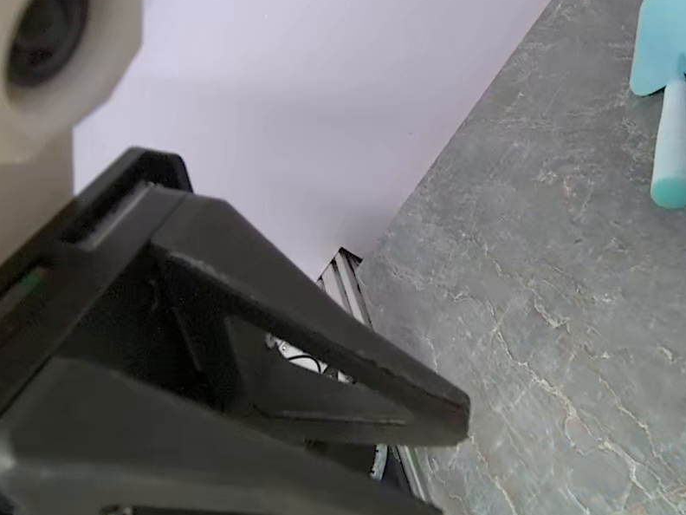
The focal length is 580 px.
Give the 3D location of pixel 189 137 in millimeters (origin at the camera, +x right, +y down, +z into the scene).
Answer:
(-160, -121, 671)

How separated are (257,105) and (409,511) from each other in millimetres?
596

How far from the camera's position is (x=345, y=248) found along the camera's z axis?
0.76m

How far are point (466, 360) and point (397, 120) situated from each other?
1.064 ft

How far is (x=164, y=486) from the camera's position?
0.355 feet

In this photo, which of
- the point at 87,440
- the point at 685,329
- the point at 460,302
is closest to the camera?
the point at 87,440

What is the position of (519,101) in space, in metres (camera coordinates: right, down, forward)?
(0.180, -0.147, 0.571)

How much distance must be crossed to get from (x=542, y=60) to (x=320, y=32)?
23.6 cm

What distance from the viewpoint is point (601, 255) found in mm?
396

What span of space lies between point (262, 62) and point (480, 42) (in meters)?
0.25

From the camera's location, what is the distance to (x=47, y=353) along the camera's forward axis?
0.12 meters

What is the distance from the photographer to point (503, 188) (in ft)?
1.73

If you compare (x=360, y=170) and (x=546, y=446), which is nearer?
(x=546, y=446)

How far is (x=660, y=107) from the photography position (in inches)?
16.06

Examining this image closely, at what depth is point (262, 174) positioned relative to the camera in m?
0.70

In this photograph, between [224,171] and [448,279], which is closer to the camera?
[448,279]

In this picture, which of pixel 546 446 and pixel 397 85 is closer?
pixel 546 446

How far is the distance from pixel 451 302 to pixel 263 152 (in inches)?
11.52

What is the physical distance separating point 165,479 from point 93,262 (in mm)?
50

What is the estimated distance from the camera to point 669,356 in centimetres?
31.9

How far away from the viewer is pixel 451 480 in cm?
42.6

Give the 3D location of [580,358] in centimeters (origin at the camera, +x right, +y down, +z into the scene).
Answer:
(16.3, 6.4, 37.3)

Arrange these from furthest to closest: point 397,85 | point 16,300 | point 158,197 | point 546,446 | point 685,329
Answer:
point 397,85 → point 546,446 → point 685,329 → point 158,197 → point 16,300
